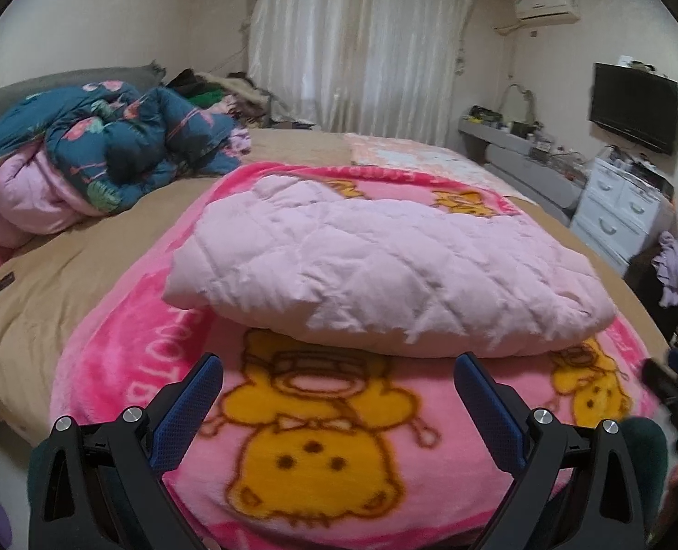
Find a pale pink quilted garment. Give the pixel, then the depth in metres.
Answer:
(382, 266), 0.265 metres

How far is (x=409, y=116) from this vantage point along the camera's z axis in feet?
8.588

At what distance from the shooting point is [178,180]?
79.7cm

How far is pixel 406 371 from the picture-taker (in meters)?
0.279

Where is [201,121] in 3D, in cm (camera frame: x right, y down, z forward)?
(-44.2, -49.8, 74.4)

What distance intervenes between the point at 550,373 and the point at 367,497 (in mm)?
273

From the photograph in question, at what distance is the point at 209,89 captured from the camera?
1679 mm

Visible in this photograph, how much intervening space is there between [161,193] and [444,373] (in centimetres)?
84.7

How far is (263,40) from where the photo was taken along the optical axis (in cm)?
199.9

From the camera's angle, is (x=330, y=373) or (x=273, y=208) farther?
(x=273, y=208)

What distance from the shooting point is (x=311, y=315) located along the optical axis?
245 millimetres

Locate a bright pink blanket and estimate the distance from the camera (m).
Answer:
(318, 450), 0.213 m

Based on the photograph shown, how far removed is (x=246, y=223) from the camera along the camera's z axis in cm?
28.8

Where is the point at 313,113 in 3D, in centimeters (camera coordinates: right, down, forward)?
(-25.9, -164.5, 255.9)

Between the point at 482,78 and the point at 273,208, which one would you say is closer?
the point at 273,208

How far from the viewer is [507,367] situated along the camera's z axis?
11.19 inches

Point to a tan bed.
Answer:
(51, 280)

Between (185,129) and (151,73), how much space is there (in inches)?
59.75

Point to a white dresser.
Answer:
[622, 206]

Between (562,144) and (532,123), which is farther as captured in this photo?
(532,123)

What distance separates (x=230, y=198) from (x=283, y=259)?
0.139 m
